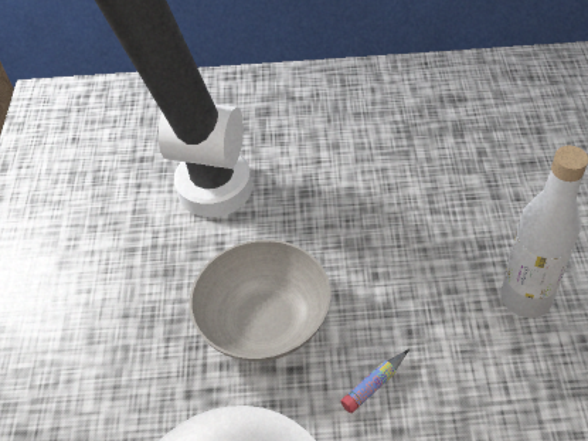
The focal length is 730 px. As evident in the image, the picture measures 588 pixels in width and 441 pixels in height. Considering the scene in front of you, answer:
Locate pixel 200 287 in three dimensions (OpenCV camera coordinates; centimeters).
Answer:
(-10.5, 7.5, 82.6)

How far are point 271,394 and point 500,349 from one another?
0.842 feet

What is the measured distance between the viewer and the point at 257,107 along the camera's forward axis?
1066mm

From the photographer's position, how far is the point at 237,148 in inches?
35.40

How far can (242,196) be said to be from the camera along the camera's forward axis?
36.80 inches

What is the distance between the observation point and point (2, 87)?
2513 mm

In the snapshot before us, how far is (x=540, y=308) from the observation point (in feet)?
2.62

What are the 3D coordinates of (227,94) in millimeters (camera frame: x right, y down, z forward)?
(-98, -186, 1088)

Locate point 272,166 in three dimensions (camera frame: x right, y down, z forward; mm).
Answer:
(-28, -73, 989)

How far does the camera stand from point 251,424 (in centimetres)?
74.4

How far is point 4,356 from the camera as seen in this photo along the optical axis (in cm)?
83.4

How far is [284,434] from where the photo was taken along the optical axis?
0.73 meters

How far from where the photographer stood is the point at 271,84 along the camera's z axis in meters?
1.10

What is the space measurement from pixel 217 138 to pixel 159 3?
21.6 centimetres
